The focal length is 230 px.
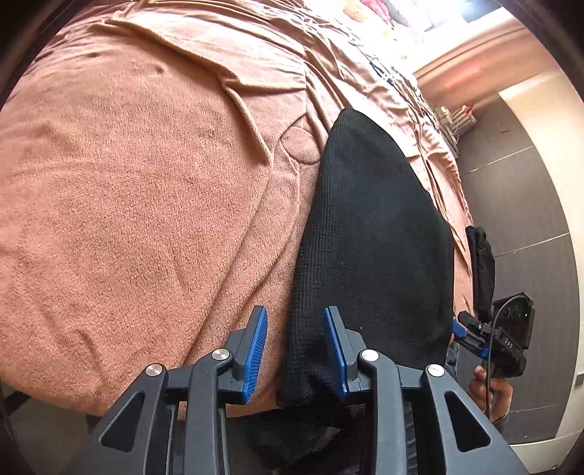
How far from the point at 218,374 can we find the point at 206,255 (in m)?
0.079

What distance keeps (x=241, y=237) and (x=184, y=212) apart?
0.041 metres

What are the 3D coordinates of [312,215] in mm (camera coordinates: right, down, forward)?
(14, -28, 166)

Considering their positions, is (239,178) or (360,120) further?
(360,120)

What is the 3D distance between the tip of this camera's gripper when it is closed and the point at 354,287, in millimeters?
50

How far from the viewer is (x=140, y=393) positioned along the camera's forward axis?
0.158ft

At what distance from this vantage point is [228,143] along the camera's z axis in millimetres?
156

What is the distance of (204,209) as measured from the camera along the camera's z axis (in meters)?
0.135

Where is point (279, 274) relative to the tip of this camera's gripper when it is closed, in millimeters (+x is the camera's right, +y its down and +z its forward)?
(-10, -19, 26)

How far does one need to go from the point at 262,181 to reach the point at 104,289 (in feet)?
0.435

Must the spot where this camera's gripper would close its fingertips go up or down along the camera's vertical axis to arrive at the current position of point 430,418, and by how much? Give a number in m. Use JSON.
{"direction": "down", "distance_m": 0.017}

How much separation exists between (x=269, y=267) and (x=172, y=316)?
0.235 ft

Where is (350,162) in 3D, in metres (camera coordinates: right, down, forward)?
(0.054, -0.086, 0.196)

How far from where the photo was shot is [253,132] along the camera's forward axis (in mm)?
168

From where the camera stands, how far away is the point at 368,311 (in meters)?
0.156

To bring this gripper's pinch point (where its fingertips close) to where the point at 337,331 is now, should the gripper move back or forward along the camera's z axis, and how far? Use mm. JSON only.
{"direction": "back", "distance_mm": 39}

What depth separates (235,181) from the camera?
15.2cm

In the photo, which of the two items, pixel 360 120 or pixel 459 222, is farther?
pixel 459 222

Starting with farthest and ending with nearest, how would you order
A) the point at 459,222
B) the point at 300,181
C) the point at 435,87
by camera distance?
the point at 435,87 > the point at 459,222 > the point at 300,181

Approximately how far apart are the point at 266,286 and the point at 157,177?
10.4cm

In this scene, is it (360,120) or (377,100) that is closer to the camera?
(360,120)

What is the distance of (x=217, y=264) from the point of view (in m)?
0.131

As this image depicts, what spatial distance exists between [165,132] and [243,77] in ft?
0.410

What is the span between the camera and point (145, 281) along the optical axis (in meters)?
0.103

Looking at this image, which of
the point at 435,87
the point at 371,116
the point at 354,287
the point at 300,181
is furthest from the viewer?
the point at 435,87

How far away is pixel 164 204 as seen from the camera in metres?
0.119

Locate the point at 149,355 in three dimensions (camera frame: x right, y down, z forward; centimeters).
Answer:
(-7.8, 5.5, 9.2)
